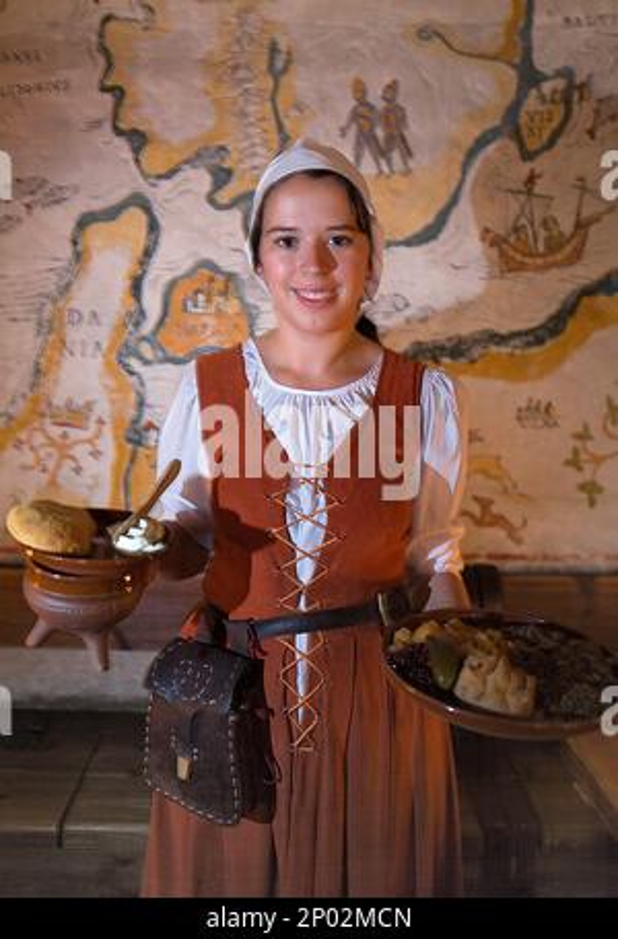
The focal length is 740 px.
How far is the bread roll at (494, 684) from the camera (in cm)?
95.9
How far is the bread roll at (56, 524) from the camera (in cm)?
89.4
